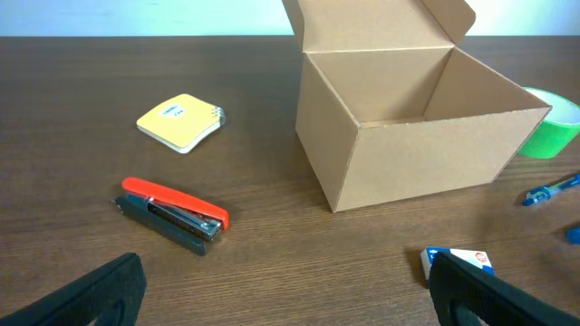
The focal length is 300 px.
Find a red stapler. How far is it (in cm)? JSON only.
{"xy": [182, 216], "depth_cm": 24.9}
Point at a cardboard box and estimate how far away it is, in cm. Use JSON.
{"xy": [401, 141], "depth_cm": 23.8}
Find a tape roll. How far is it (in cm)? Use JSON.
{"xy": [558, 129], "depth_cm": 33.6}
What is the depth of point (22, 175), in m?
0.29
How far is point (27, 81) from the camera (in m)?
0.41
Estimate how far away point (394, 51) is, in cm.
33.0
